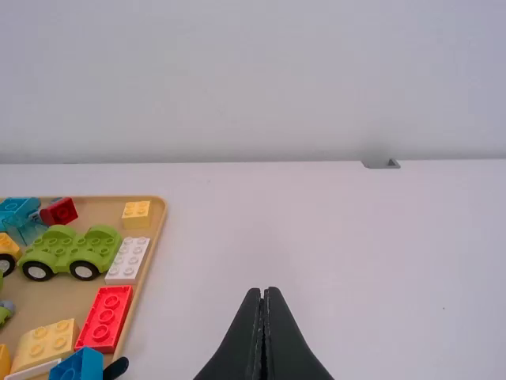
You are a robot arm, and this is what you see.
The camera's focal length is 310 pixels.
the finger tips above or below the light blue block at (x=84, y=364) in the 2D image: above
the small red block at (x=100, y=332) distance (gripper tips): 24.7cm
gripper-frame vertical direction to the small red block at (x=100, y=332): down
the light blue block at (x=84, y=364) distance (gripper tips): 20.2cm
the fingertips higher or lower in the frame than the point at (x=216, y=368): higher
